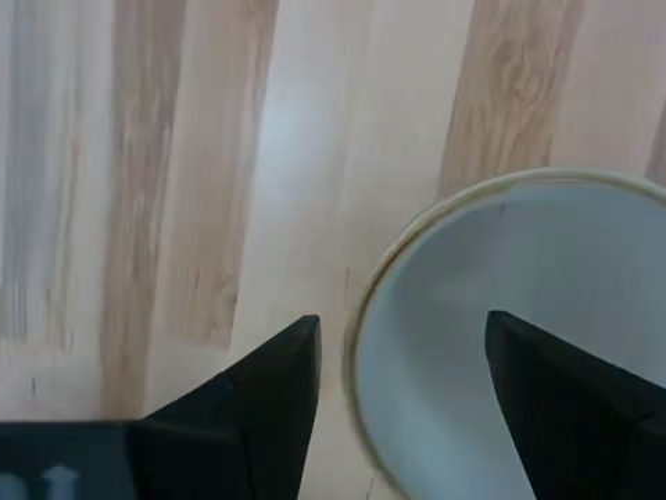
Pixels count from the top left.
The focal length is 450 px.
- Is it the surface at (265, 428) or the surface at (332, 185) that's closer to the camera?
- the surface at (265, 428)
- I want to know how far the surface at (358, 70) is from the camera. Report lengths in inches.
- about 8.3 inches
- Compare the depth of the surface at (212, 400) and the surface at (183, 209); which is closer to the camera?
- the surface at (212, 400)
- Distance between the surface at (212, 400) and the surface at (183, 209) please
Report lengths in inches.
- about 7.3 inches
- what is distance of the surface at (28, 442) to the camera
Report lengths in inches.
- about 1.4 inches
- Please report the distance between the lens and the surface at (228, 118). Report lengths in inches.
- about 8.8 inches
